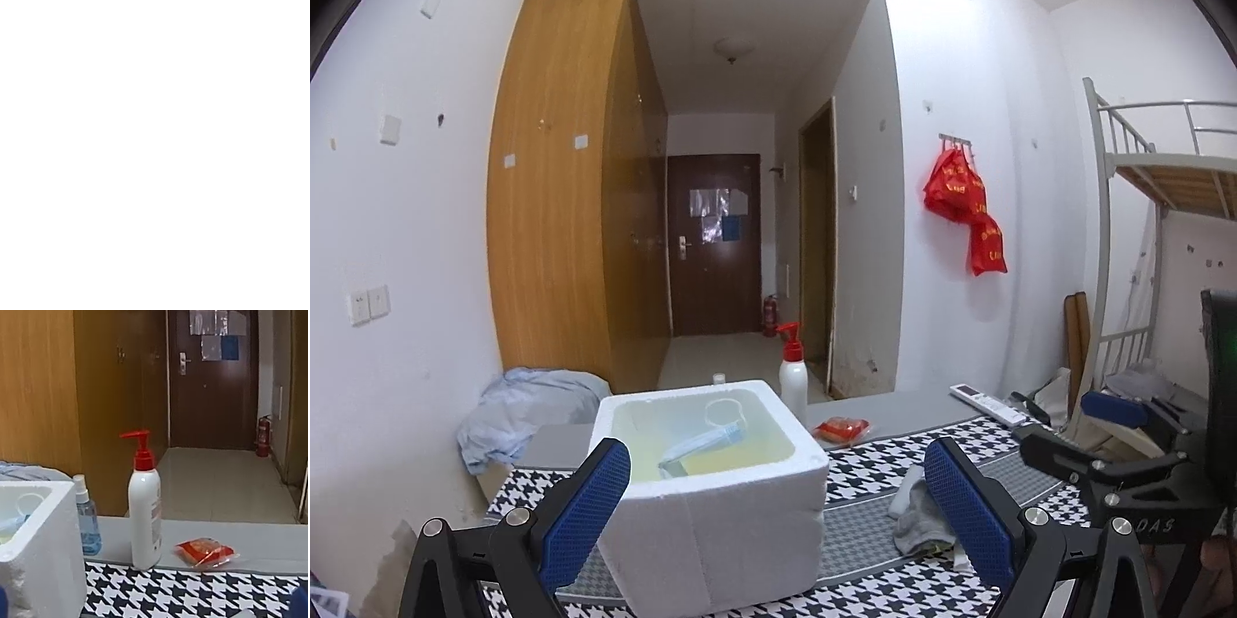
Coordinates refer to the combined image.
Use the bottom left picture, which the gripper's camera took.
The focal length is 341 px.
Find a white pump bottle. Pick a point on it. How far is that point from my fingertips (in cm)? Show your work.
Where the fingertips would meet: at (150, 580), depth ~ 12.9 cm
White pump bottle: at (145, 520), depth ~ 46.6 cm
Ahead = object depth - fingertip depth = 46.6 - 12.9 = 33.7 cm
Right of the fingertips ~ -0.4 cm
Down from the fingertips ~ 0.9 cm
Distance = sqrt(ahead**2 + right**2 + down**2) = sqrt(33.7**2 + (-0.4)**2 + 0.9**2) = 33.7 cm
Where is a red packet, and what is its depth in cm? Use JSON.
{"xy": [205, 551], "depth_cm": 49.5}
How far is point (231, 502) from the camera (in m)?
2.557
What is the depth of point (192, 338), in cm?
359.3
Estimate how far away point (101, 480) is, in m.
1.889
